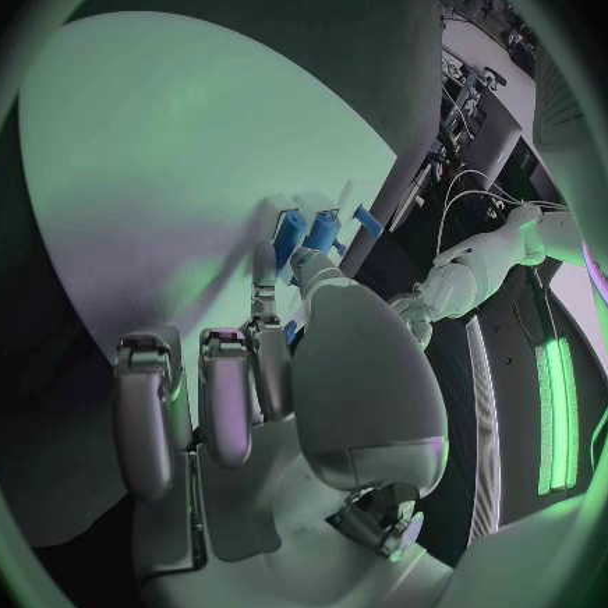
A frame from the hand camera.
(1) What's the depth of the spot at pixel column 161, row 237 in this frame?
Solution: 6.6 centimeters
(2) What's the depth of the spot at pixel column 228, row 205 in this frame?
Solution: 8.8 centimeters
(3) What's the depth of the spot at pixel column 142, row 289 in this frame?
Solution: 7.1 centimeters
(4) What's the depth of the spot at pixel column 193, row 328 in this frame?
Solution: 12.3 centimeters
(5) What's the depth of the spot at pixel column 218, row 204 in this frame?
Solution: 8.3 centimeters
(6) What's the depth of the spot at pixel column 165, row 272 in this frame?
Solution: 7.8 centimeters
